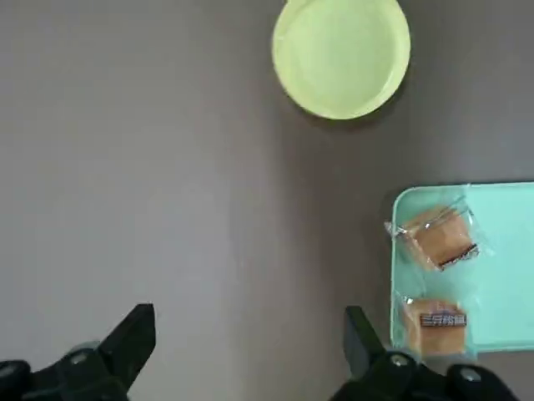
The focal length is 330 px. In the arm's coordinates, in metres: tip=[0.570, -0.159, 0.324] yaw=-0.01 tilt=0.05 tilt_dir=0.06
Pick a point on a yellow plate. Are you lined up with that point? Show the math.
Yellow plate: pixel (341, 55)
Where the gripper would land: (255, 212)
Gap right in the image ≈ 0.121 m
Gap up in the image ≈ 0.219 m
Image right, in the arm's axes = (cos(yaw), sin(yaw)) = (cos(-0.01), sin(-0.01)) = (1.000, -0.010)
Image up, in the arm's axes = (-sin(yaw), cos(yaw)) = (0.010, 1.000)
Move = gap right × image right + gap up × image up = 0.121 × (1.000, -0.010) + 0.219 × (0.010, 1.000) = (0.123, 0.218) m
Target = tip + move = (0.570, -0.159) + (0.123, 0.218) = (0.693, 0.059) m
Length of the move = √(0.123² + 0.218²) = 0.250 m
Lined up (within 0.02 m)? 0.250 ≥ 0.02, so no
